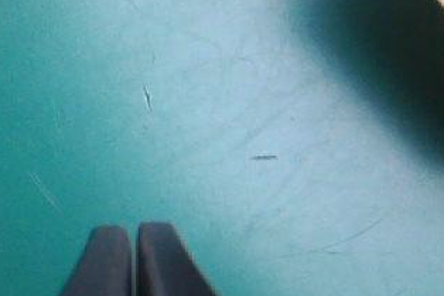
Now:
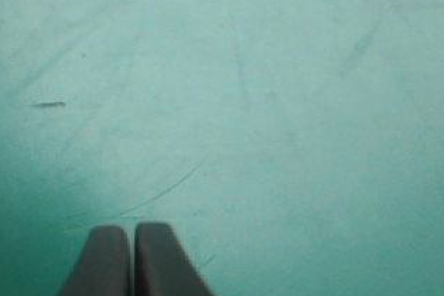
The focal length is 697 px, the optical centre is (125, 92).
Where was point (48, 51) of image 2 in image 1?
[264, 115]
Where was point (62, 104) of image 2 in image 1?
[275, 157]
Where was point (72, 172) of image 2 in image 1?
[282, 212]
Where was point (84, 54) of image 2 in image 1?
[292, 118]
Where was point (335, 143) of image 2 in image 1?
out of view
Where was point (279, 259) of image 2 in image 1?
out of view
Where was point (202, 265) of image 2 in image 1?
out of view
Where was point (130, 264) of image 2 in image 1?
on the gripper
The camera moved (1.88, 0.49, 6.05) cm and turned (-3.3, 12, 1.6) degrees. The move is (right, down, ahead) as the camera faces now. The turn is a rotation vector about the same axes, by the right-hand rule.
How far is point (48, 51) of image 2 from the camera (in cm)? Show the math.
Match in image 1: (264, 115)
Lens distortion: small
With the camera's turn undone = (264, 115) rotated by (3.3, -12, -1.6) degrees = (116, 73)
Parallax in x = 116 − 48 = 68 px
Pixels from centre = 116 − 125 = -9 px
Depth = (focal length × move right − pixels from centre × move ahead) ÷ parallax = (697 × 1.88 − (-9) × 6.05) ÷ 68 = (1310.36 − (-54.45)) ÷ 68 = 1364.81 ÷ 68 = 20.1 cm
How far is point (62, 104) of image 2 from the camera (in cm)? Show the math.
Match in image 1: (275, 157)
Lens distortion: small
With the camera's turn undone = (275, 157) rotated by (3.3, -12, -1.6) degrees = (128, 113)
Parallax in x = 128 − 62 = 66 px
Pixels from centre = 128 − 125 = 3 px
Depth = (focal length × move right − pixels from centre × move ahead) ÷ parallax = (697 × 1.88 − 3 × 6.05) ÷ 66 = (1310.36 − 18.15) ÷ 66 = 1292.21 ÷ 66 = 19.6 cm
